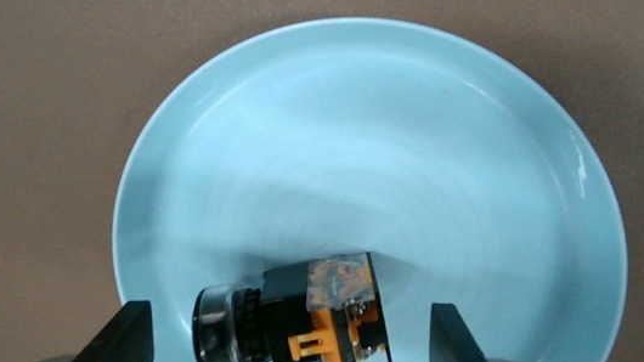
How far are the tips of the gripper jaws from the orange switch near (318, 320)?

I estimate 1.3 cm.

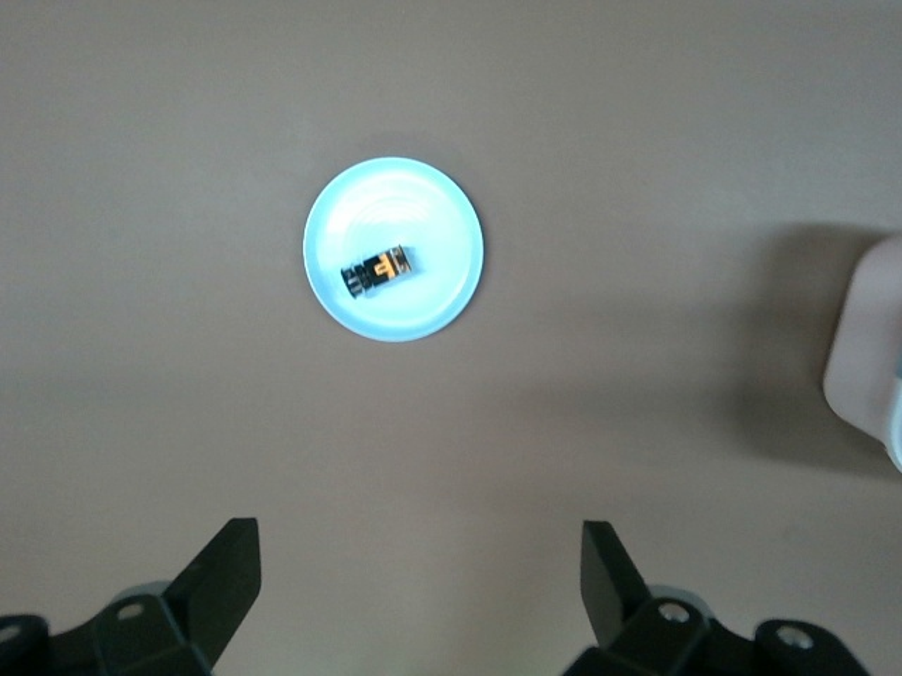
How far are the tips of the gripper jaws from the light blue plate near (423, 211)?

I estimate 44.2 cm.

